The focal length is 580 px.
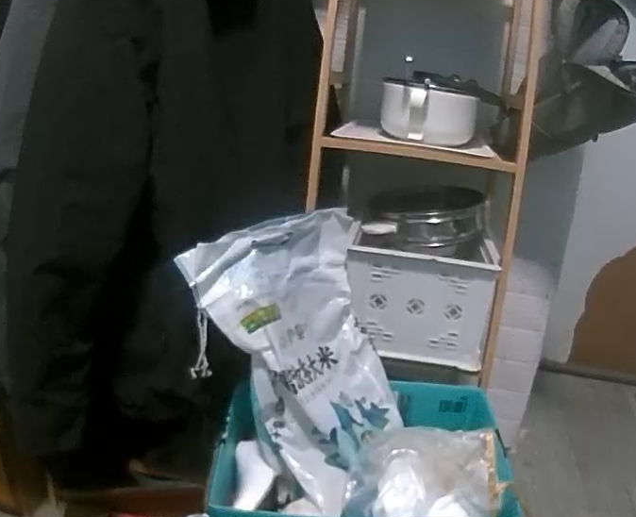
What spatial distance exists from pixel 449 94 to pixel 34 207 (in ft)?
1.863

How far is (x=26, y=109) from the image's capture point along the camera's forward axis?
2.094ft

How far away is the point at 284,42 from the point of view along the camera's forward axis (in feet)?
2.966

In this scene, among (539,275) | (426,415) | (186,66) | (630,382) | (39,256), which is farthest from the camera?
(630,382)

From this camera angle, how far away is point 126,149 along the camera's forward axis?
65.4 centimetres

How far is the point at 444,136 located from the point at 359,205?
237 mm

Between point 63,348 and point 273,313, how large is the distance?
268mm

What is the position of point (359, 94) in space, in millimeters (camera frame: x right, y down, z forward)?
(75, -313, 1076)

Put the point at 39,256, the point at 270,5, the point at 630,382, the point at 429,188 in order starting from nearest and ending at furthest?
the point at 39,256 → the point at 270,5 → the point at 429,188 → the point at 630,382

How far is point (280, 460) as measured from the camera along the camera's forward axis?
2.201ft

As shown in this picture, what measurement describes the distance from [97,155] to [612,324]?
1.523 metres

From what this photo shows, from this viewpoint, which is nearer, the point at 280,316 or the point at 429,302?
the point at 280,316

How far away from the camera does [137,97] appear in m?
0.658

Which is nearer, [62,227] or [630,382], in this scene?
[62,227]

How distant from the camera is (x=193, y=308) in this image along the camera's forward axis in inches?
27.54

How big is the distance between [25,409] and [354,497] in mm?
432

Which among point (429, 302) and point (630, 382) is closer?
point (429, 302)

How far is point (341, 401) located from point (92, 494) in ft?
1.634

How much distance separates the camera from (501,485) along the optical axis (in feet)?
1.818

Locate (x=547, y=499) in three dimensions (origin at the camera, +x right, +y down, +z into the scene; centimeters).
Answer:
(50.3, 50.9, 111.7)

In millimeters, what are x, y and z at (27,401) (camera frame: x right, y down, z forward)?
(-373, 164, 663)

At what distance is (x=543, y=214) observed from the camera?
1080mm

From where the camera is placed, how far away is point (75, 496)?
0.864 metres
